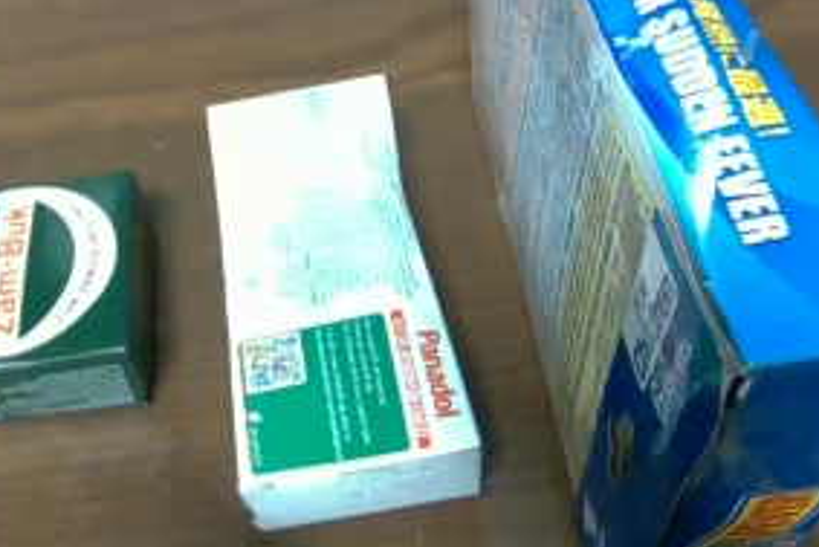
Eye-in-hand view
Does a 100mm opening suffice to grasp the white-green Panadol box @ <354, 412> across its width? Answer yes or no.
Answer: yes
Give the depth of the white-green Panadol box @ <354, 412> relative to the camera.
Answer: That's 201mm.
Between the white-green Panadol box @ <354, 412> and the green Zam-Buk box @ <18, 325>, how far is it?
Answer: About 85mm apart.
